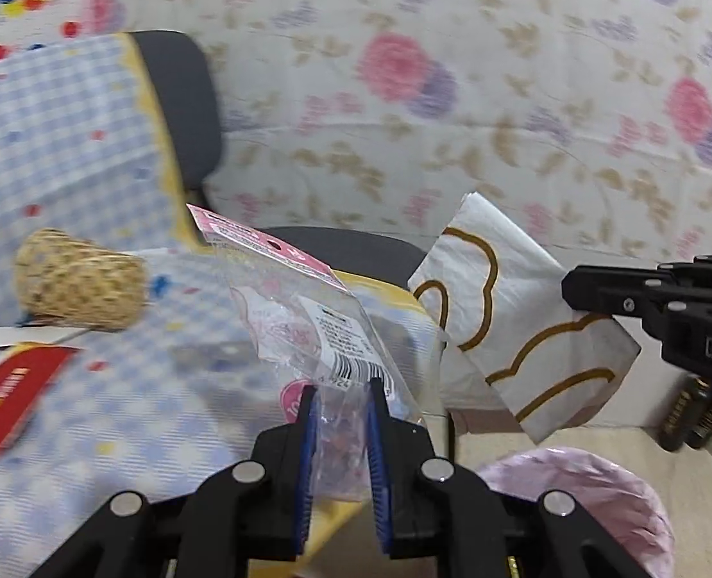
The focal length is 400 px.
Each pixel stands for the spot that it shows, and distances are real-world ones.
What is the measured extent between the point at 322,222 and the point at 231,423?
1.636ft

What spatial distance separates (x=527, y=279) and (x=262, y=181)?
1.912 ft

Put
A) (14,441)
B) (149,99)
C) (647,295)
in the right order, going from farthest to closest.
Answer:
(149,99)
(14,441)
(647,295)

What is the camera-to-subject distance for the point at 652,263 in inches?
21.79

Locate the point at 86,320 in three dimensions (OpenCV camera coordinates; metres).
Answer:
(-0.255, 0.028, 0.312)

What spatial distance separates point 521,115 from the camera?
516 mm

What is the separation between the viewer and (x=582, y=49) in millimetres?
438

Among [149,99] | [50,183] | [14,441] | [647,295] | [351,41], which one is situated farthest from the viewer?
[351,41]

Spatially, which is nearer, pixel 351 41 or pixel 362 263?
pixel 362 263

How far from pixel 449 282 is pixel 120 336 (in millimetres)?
294

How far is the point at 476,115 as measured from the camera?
1.759ft

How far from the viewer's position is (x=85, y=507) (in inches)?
6.07

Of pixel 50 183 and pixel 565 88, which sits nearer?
pixel 50 183

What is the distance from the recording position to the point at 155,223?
0.492 meters

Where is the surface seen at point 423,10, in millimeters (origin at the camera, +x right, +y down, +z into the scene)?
(103, -414, 476)

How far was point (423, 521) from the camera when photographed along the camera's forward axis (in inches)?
2.48

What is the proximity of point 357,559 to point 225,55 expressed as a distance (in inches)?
34.85

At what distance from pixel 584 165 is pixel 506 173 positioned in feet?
0.429

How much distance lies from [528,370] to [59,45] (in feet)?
2.091

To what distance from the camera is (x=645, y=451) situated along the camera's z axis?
2.143 ft

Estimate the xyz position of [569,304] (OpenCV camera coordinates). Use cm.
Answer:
(9.8, 0.6, 16.2)

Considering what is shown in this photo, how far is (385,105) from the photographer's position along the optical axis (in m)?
0.562
